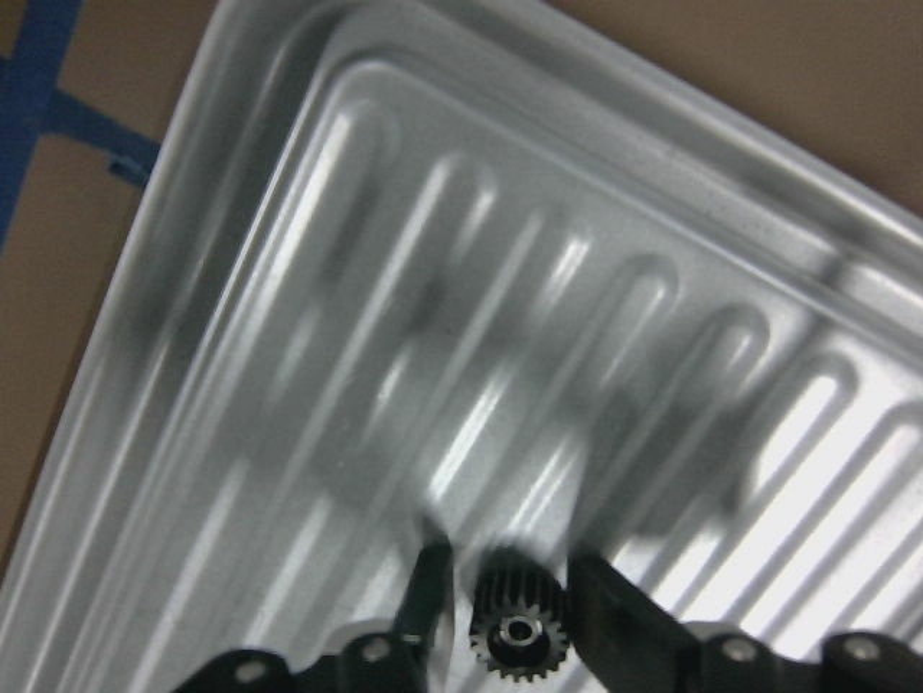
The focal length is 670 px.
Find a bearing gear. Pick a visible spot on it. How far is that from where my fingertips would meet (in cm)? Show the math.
Where the fingertips would meet: pixel (513, 588), depth ≈ 16.0 cm
Bearing gear: pixel (517, 631), depth ≈ 14.5 cm
Forward = object depth - fingertip depth = 14.5 - 16.0 = -1.5 cm
Right of the fingertips ≈ 0.0 cm
Down from the fingertips ≈ 0.4 cm
Straight-line distance = √(forward² + right² + down²) = √((-1.5)² + 0.0² + 0.4²) = 1.6 cm
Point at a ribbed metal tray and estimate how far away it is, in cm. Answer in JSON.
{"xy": [463, 270], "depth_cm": 13.2}
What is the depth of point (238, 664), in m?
0.11
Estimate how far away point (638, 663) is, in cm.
10.9
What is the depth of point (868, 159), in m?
0.12
